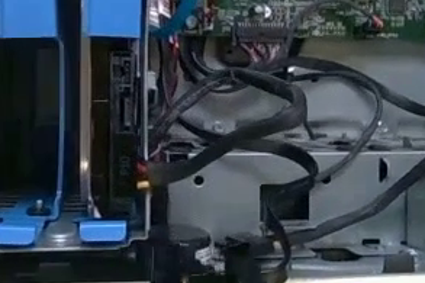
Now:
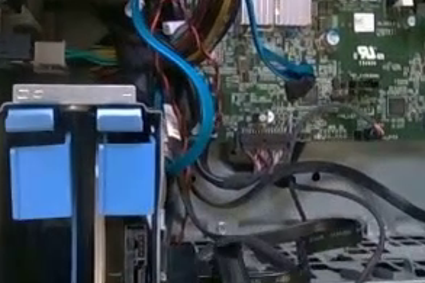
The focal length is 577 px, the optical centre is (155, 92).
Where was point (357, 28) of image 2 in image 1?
out of view
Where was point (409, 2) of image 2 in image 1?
out of view
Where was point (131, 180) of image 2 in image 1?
[117, 0]
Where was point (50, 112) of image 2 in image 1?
out of view
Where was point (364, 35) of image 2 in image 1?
out of view
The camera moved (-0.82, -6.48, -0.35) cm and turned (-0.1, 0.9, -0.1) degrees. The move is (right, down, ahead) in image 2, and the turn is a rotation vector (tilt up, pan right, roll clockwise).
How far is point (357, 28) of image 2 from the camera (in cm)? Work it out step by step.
Same point in image 1: out of view, so can't triangulate
Depth by eye ≈ 36.1 cm
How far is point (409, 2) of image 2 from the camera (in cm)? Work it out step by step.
Same point in image 1: out of view, so can't triangulate
Depth by eye ≈ 34.5 cm
